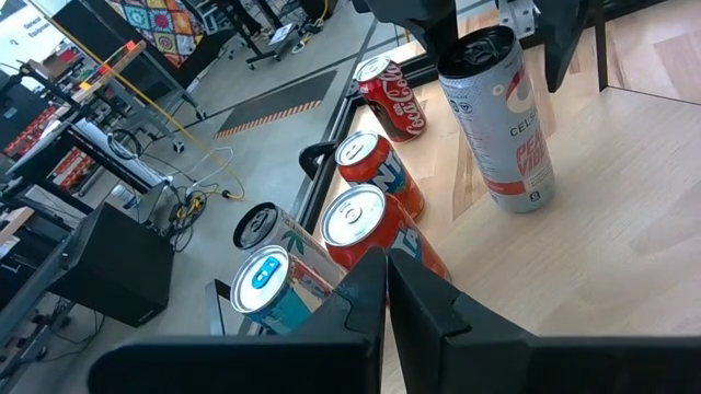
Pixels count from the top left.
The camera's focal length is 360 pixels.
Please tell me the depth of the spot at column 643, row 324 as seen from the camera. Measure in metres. 0.229 m from the camera.
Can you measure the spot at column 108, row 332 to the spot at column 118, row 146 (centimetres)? 153.8 cm or so.
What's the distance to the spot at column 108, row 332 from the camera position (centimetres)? It's about 225.1 cm away.
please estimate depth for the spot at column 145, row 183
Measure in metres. Depth: 3.160 m.
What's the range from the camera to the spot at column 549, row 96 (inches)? 18.0 in from the camera.
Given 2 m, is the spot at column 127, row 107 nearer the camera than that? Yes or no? no
